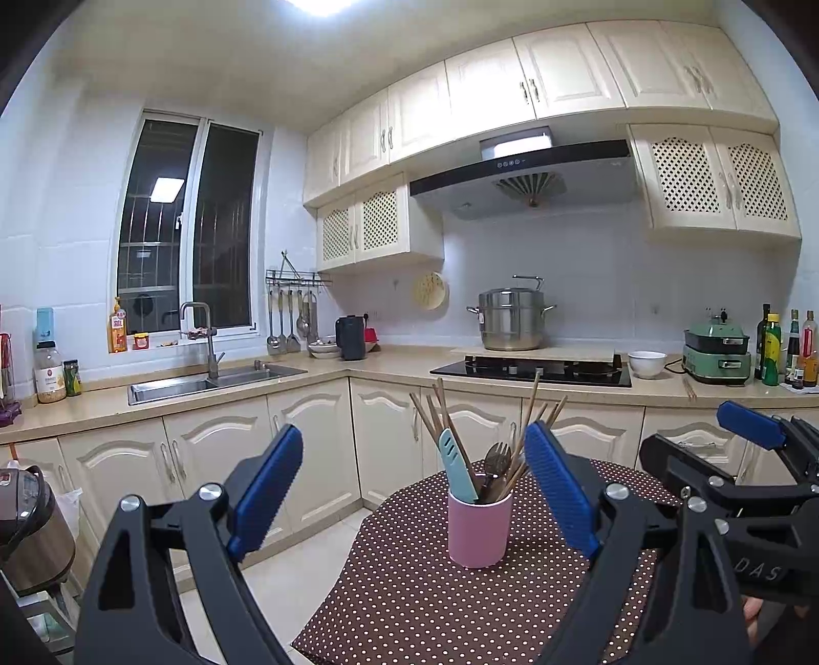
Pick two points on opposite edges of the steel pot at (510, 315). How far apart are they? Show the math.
Physical span ≈ 28.2 cm
Edge pixels: (480, 333), (544, 303)
Span in the image = √((544 - 480)² + (333 - 303)²) = 71 px
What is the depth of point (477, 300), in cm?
161.6
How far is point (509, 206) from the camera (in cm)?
136.0
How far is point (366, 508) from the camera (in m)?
1.480
